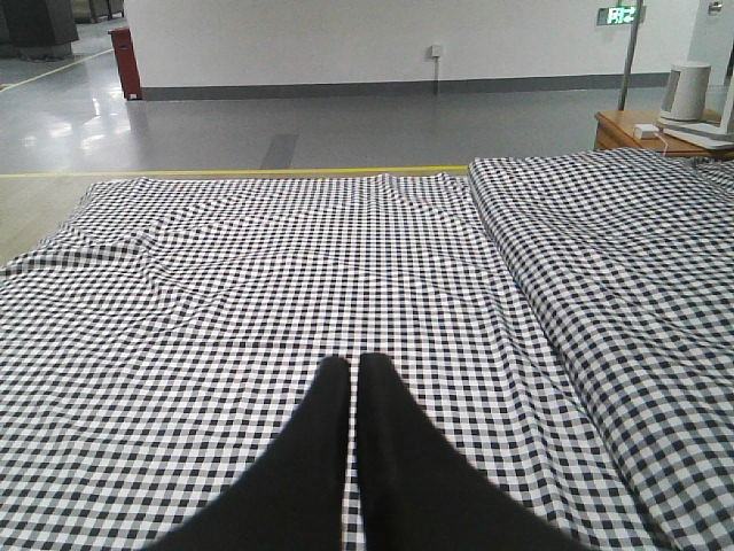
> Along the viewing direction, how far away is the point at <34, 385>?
About 32.2 inches
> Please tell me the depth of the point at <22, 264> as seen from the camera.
About 44.7 inches
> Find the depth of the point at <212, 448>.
About 27.6 inches
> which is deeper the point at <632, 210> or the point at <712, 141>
The point at <712, 141>
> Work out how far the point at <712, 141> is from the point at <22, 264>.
About 71.3 inches
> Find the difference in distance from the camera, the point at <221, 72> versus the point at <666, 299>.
About 153.5 inches
